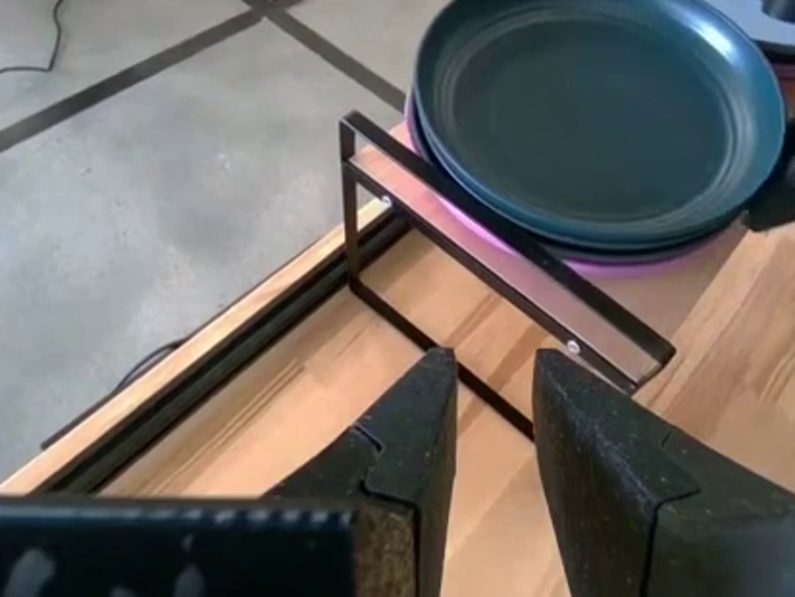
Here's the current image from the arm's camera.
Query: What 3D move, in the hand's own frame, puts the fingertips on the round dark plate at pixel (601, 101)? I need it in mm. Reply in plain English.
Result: In the end effector's own frame, reaching the round dark plate at pixel (601, 101) takes a move of 77 mm to the right, 25 mm up and 267 mm forward.
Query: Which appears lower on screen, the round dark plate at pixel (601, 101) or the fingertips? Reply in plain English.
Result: The fingertips are lower in the camera image.
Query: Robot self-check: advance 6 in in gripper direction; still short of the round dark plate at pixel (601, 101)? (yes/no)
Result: yes
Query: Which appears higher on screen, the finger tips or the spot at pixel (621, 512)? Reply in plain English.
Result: In the photo, the finger tips appear higher than the spot at pixel (621, 512).
